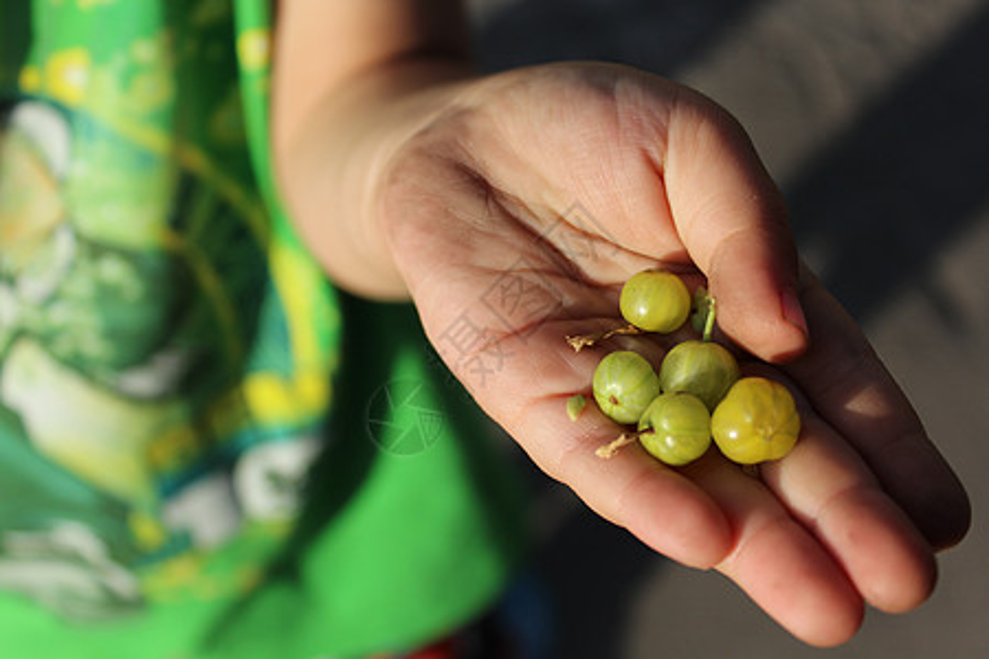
Looking through the camera, the green gooseberry @ (757, 420) is about 9.6 in away.
From where the picture was taken, pixel (667, 236) is about 10.5 in away.
From where the picture was taken, pixel (176, 161) is about 12.5 in away.
Pixel (238, 306) appears at a camera distance of 13.0 in.
The range from the camera to pixel (328, 363) is 13.0 in.
From the green gooseberry @ (757, 420) to pixel (667, 236) it is 1.7 in.
